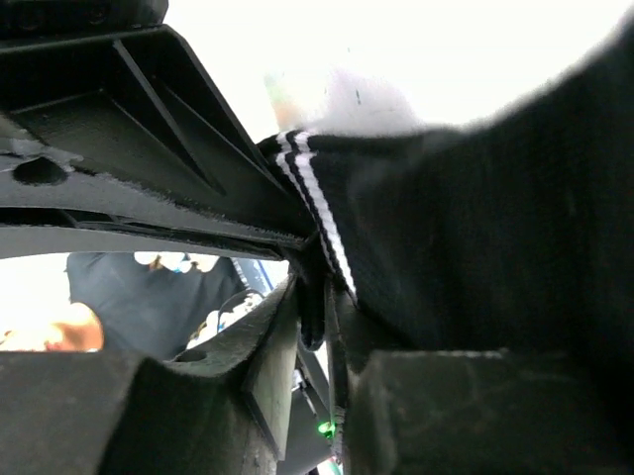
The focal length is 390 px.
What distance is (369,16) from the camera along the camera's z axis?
68 millimetres

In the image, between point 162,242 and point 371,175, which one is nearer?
point 371,175

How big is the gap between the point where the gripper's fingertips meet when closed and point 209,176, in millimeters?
58

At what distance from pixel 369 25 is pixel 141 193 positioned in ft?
0.21

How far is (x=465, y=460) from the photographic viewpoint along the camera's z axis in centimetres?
2.9

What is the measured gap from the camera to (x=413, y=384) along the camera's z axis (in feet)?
0.11

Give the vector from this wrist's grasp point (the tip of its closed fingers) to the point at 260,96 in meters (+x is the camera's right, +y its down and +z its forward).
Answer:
(-0.020, -0.072, 0.001)

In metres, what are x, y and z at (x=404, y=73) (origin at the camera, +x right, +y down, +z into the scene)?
(0.013, -0.027, 0.064)

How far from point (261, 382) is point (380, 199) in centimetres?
4.9

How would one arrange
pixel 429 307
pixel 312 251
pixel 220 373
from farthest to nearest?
pixel 312 251 > pixel 429 307 > pixel 220 373

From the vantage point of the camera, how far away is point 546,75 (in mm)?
44

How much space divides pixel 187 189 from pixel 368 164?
52 millimetres

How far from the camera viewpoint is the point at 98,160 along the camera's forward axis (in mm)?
96

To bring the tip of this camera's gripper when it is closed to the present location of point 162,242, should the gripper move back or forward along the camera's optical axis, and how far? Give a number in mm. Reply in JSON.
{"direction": "back", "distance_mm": 34}

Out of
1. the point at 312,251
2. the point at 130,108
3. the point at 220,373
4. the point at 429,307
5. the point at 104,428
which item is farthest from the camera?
the point at 312,251

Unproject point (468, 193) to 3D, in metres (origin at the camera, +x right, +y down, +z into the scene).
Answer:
(0.023, -0.007, 0.061)

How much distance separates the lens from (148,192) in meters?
0.10

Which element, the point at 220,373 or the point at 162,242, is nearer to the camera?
the point at 220,373

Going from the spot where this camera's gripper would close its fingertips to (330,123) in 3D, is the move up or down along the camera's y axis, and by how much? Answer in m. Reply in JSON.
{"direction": "up", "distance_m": 0.048}

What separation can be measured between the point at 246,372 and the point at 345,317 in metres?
0.03

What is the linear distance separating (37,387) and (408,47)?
0.208 ft

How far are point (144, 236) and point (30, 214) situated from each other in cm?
2.7

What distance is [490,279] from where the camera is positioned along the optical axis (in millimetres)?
64

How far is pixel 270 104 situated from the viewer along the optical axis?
14.2cm

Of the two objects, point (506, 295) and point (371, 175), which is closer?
point (506, 295)

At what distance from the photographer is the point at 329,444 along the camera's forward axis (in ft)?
1.03

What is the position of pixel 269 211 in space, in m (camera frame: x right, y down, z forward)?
(-0.018, -0.008, 0.125)
